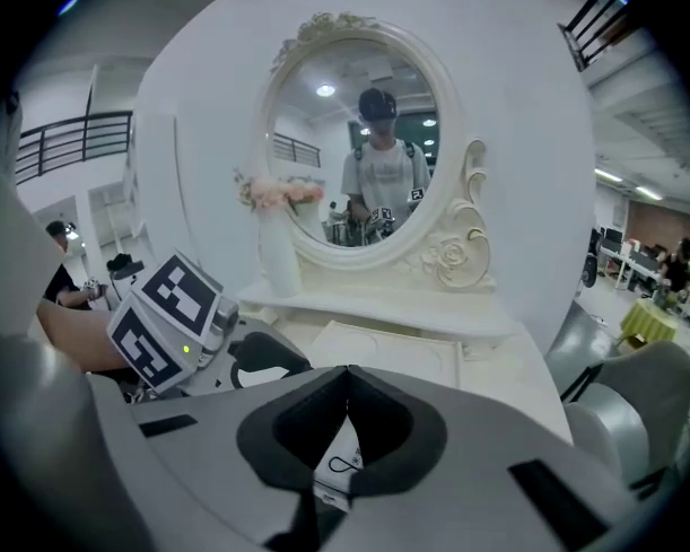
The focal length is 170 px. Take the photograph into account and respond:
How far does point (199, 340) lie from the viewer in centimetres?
9.0

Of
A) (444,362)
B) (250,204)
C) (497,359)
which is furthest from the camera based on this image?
(250,204)

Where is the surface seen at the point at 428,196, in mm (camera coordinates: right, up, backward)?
(165, 158, -304)

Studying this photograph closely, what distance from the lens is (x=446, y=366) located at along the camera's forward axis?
0.678 feet

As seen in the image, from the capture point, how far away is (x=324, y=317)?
0.493 m

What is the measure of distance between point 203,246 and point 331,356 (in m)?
0.992

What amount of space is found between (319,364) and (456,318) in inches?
10.12

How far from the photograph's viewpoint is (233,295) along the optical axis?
837 millimetres

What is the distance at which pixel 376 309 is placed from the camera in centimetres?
34.6

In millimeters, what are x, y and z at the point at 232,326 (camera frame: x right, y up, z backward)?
(-109, -48, -144)

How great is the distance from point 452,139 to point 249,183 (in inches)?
16.92

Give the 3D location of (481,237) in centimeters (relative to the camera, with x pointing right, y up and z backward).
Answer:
(27.2, 7.9, -28.5)

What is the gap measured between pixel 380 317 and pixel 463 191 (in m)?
0.298

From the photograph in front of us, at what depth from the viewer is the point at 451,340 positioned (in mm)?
263

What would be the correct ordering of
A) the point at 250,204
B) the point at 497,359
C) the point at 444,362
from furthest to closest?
the point at 250,204 > the point at 497,359 > the point at 444,362

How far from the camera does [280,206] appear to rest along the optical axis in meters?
0.382

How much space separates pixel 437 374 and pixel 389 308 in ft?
0.540

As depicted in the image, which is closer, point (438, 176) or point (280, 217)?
point (438, 176)

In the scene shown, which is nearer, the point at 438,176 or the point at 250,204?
the point at 438,176

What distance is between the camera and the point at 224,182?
559 mm

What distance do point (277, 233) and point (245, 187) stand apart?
0.131 metres

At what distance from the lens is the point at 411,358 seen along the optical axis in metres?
0.235

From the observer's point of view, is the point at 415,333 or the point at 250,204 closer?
the point at 415,333
